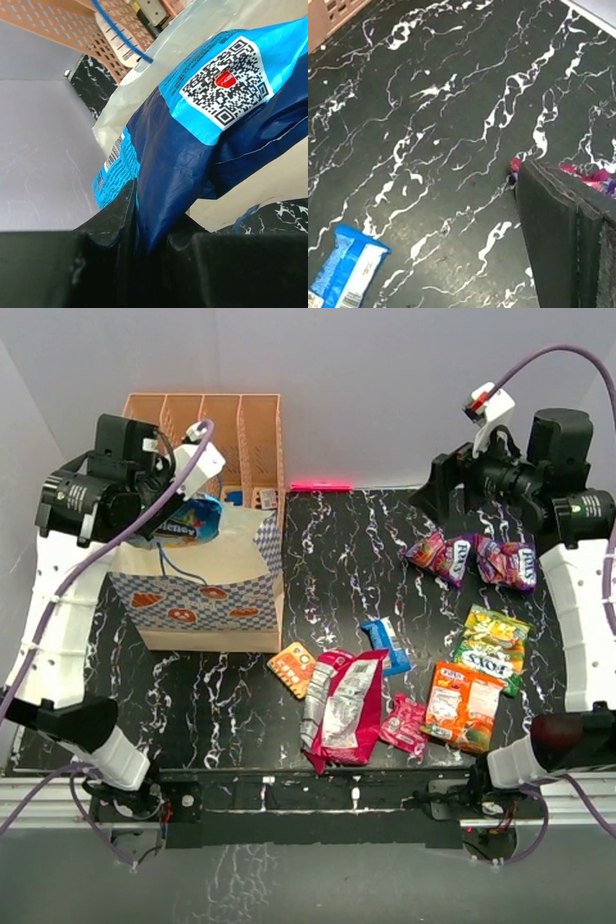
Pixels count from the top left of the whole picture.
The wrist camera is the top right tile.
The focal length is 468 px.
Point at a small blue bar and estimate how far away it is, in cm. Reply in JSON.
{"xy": [338, 289], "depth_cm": 47.0}
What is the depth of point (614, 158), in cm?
53.8
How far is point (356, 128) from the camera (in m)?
0.554
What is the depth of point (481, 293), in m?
0.490
